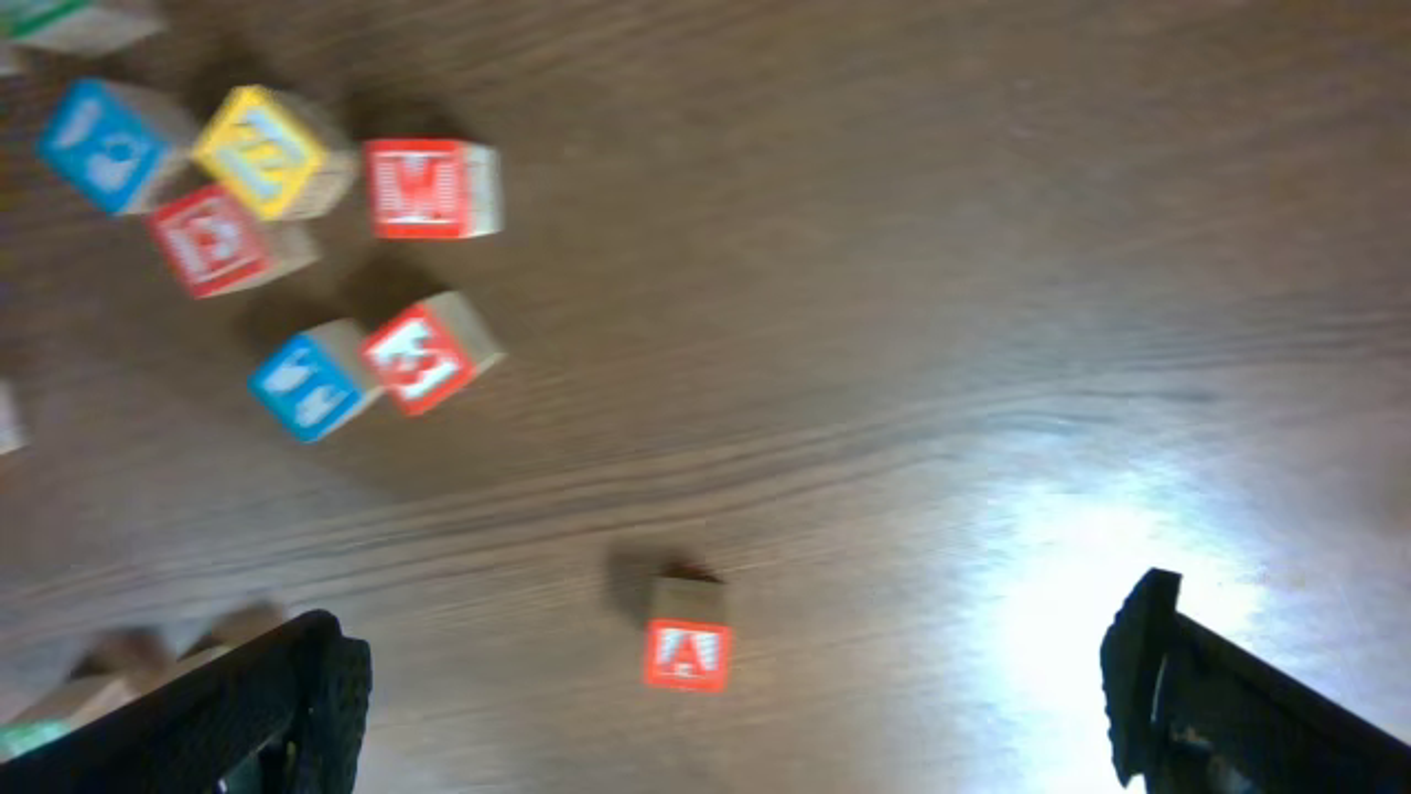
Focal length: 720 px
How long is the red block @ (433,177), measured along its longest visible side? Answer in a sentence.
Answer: I'd put the red block @ (433,177) at 0.042 m.
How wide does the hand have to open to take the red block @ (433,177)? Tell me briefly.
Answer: Maybe 0.030 m.
